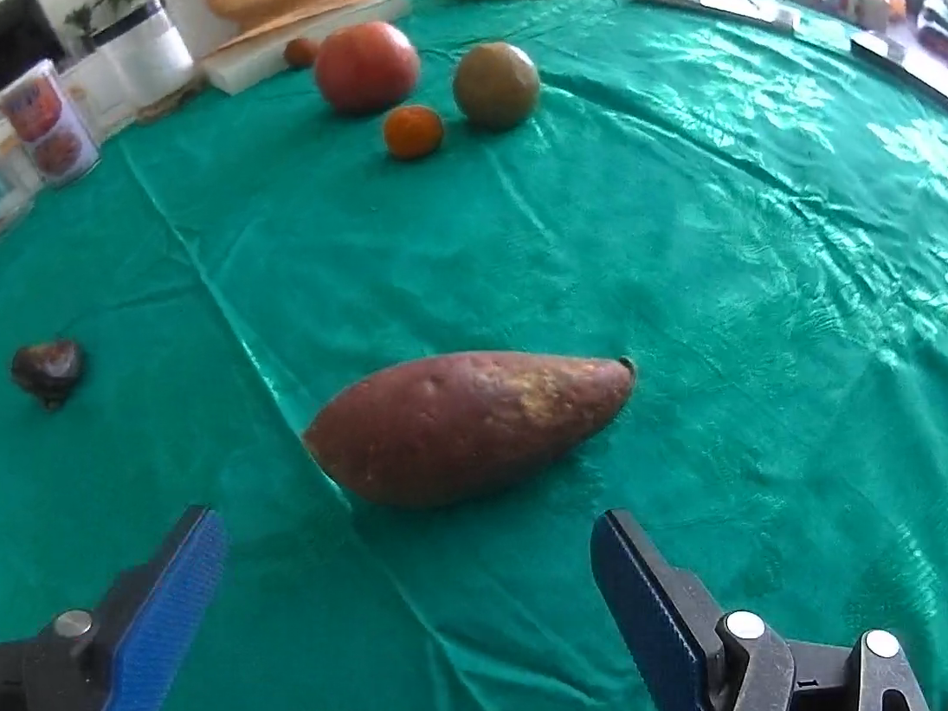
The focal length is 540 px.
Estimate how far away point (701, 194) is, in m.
0.203
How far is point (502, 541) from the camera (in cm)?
14.1
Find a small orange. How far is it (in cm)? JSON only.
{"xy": [412, 131], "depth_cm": 25.5}
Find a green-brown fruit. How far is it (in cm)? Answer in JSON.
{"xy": [496, 83], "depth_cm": 24.9}
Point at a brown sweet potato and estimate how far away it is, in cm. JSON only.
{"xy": [468, 428], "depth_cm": 12.8}
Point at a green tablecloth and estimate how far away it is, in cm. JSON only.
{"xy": [715, 282], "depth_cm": 17.4}
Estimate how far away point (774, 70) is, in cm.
26.1
